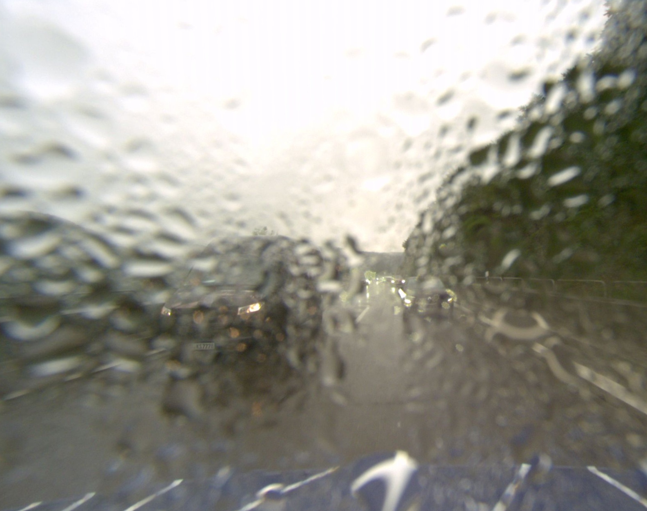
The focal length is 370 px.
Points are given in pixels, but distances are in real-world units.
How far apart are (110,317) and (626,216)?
3094 cm

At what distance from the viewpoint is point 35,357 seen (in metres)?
8.12

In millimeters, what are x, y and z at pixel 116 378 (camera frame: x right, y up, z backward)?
(-3441, -2165, -7228)

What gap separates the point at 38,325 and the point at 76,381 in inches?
58.4

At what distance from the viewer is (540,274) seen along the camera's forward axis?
2890cm

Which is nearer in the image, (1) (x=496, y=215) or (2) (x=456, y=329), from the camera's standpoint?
(2) (x=456, y=329)

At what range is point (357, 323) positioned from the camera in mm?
12600

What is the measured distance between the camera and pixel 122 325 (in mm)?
10219

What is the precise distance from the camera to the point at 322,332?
1058cm

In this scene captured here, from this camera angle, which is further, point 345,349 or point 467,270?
point 467,270

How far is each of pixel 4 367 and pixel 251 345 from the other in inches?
164

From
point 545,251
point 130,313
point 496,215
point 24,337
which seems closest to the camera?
point 24,337

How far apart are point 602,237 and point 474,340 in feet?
82.4

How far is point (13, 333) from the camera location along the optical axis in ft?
25.5

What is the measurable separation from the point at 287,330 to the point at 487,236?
1405 inches

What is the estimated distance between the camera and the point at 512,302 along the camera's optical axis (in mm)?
12049

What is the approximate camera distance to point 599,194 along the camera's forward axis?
29.9 meters

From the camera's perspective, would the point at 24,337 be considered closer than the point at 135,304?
Yes

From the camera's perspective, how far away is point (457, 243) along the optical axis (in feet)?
138

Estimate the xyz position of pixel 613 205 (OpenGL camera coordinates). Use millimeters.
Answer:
(22357, 3991, -24906)

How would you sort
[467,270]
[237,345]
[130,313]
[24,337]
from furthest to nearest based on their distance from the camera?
[467,270] > [130,313] > [24,337] > [237,345]

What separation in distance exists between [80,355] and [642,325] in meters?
10.8

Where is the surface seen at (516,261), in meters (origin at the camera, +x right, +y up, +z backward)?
(17.90, -0.44, -31.48)
